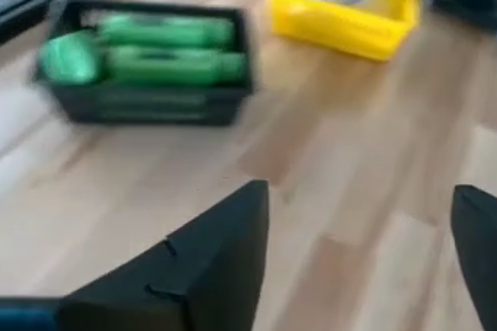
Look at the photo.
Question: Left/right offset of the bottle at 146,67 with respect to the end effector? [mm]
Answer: Around 140 mm to the left.

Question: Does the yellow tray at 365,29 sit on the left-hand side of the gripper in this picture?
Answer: No

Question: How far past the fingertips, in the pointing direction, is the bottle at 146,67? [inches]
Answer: About 9.9 in.

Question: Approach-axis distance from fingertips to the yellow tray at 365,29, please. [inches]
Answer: About 14.9 in along the axis.

